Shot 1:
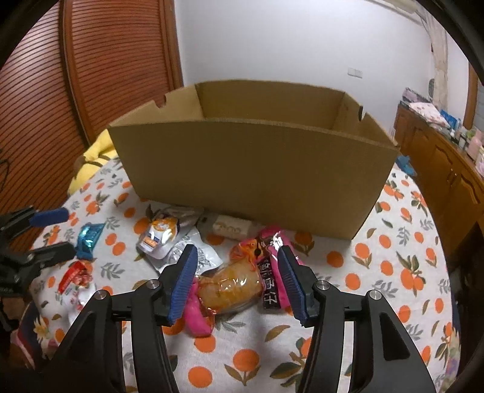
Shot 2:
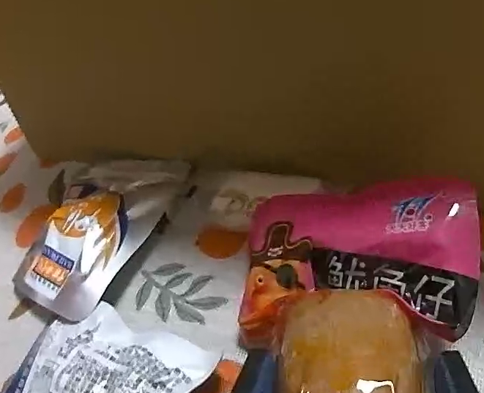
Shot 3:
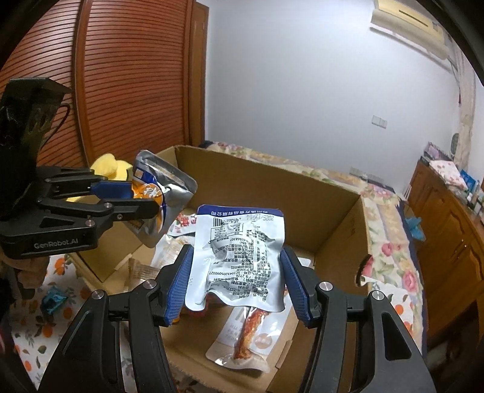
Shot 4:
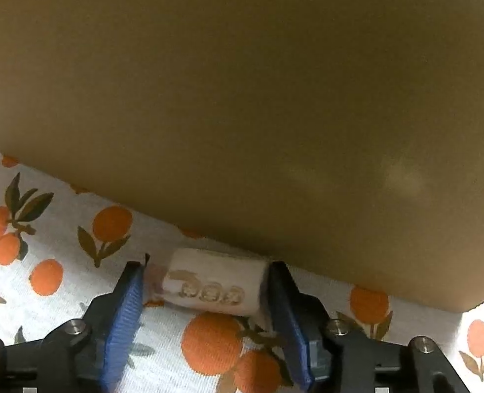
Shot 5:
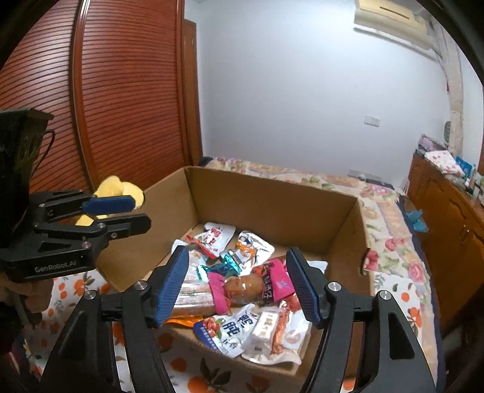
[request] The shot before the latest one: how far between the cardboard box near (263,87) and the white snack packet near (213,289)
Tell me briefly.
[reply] 76 mm or so.
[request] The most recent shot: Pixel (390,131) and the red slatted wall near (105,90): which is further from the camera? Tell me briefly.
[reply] My answer is pixel (390,131).
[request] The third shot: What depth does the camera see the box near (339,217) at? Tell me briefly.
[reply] It's roughly 228 mm from the lens.
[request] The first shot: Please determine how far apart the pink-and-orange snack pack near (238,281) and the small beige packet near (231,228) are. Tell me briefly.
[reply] Around 70 mm.
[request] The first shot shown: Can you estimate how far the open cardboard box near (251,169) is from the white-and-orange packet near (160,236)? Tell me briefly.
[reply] 118 mm
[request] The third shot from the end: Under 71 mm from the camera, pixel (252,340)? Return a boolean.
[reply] False
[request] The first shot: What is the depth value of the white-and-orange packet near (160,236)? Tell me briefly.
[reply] Maybe 185 mm.
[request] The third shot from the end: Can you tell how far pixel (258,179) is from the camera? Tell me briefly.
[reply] It's 262 mm away.
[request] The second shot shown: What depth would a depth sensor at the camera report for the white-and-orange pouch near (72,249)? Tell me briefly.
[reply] Close to 164 mm.
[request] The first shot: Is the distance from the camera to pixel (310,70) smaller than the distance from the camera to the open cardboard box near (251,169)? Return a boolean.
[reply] False
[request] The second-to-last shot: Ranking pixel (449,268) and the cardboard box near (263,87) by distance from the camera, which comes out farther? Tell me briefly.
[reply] Pixel (449,268) is farther.
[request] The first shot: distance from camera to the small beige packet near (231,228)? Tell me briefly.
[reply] The depth is 193 mm.
